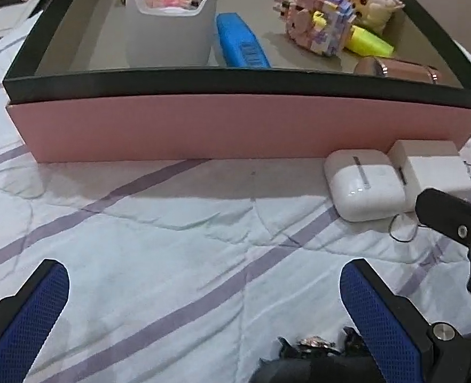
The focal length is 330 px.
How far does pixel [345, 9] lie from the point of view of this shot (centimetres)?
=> Approximately 19.5 cm.
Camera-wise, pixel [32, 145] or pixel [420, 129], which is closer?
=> Pixel [32, 145] is nearer the lens.
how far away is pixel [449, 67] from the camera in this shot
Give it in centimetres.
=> Maybe 19.2 cm.
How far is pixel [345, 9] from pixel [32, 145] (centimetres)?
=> The distance is about 21.7 cm.
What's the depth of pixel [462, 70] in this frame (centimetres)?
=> Pixel [462, 70] sits about 18.1 cm away.
